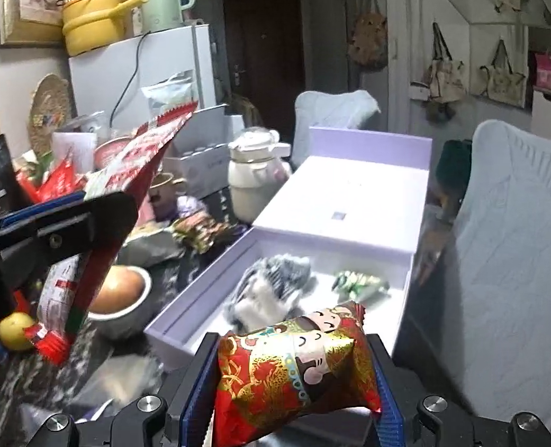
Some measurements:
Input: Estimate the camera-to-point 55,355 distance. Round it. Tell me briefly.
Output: About 9 cm.
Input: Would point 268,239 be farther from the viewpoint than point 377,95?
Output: No
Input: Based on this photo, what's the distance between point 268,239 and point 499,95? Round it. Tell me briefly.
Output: Roughly 230 cm.
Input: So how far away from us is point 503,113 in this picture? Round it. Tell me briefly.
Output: Estimated at 167 cm.
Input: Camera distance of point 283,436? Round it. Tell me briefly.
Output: It's roughly 23 cm from the lens.
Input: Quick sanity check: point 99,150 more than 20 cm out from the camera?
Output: Yes
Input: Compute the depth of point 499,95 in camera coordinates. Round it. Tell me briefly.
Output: Roughly 180 cm.
